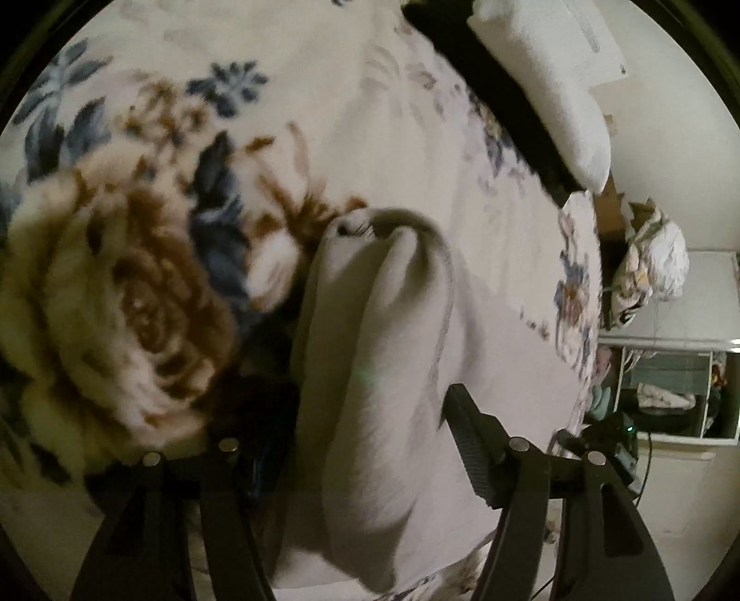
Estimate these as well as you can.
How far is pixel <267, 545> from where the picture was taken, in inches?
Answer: Around 3.3 in.
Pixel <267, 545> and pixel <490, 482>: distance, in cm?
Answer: Just about 9.4 cm.
